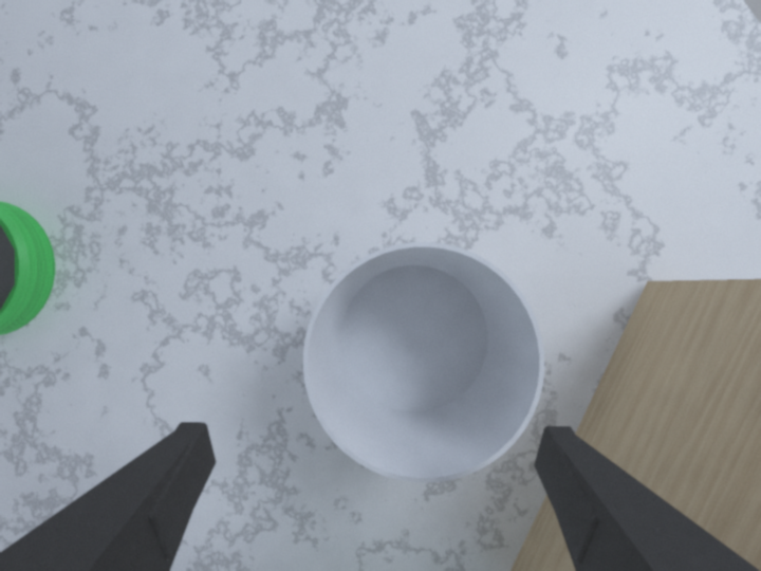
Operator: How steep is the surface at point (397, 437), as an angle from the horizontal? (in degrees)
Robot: 87
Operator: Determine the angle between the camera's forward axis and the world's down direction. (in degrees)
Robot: 2
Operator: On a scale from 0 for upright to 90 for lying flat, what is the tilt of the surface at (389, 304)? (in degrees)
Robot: 90
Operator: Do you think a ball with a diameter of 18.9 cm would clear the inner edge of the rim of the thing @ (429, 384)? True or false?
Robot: False
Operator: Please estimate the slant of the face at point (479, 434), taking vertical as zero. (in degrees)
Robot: 3
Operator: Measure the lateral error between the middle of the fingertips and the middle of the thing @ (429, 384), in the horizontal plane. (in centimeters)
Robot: 2.6
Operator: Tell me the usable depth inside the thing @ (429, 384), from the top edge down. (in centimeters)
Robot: 6.8
